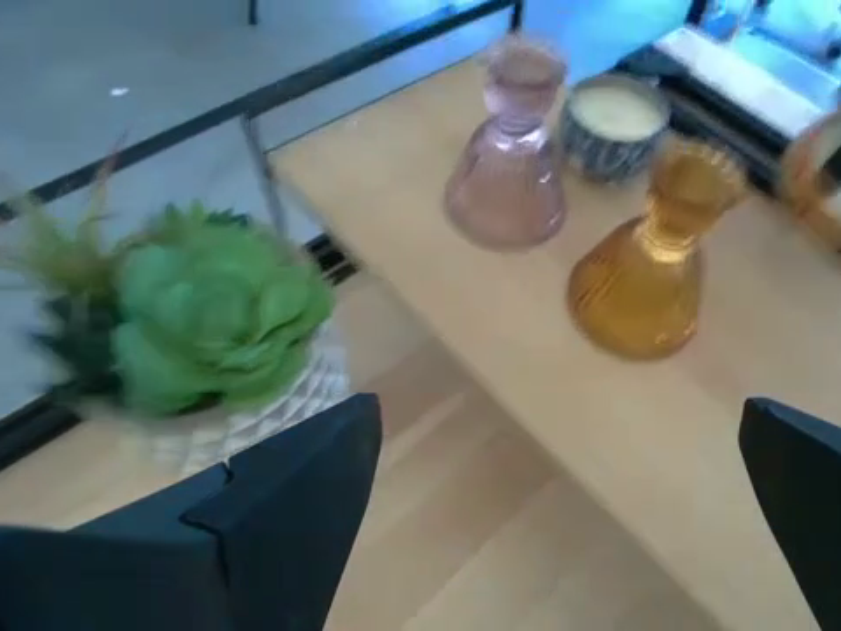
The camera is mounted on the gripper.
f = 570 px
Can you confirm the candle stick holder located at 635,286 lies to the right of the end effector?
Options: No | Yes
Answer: Yes
